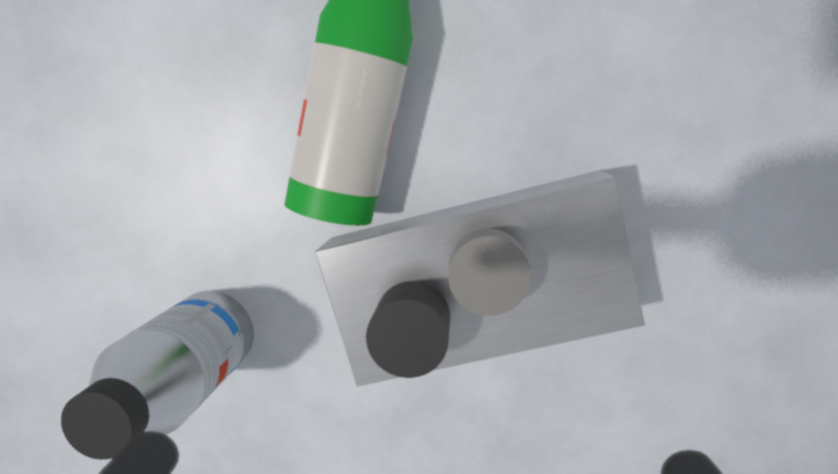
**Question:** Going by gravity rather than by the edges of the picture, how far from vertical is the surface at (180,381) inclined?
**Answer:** 29 deg

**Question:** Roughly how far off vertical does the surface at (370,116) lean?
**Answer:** 53 deg

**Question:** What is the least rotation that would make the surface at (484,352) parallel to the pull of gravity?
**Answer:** 90 deg

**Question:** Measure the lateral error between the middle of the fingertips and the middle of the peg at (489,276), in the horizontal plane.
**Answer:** 2.1 cm

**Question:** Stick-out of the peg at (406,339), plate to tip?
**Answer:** 3.0 cm

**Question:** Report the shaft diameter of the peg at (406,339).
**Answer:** 3.7 cm

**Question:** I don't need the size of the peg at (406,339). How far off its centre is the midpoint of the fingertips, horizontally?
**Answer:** 2.8 cm

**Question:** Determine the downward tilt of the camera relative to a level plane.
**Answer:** 78 deg

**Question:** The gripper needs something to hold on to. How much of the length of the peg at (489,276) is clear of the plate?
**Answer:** 1.9 cm

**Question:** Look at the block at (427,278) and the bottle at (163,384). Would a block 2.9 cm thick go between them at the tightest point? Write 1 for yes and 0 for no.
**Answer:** 1

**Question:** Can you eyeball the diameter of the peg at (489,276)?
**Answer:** 3.7 cm

